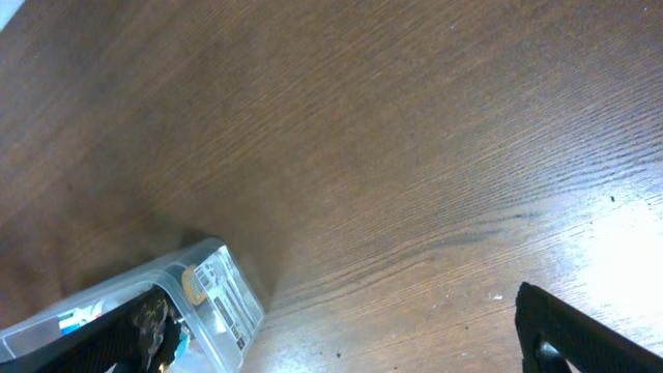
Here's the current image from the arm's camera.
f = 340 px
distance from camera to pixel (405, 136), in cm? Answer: It's about 28.6 centimeters away.
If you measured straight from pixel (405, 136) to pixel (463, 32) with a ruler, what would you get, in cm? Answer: Around 8.9 centimeters.
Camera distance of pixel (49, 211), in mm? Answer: 409 millimeters or so.
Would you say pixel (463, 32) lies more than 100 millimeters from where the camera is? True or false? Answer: true
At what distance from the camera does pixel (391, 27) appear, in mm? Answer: Estimated at 266 millimeters.
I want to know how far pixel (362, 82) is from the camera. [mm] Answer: Somewhere near 283 millimeters.
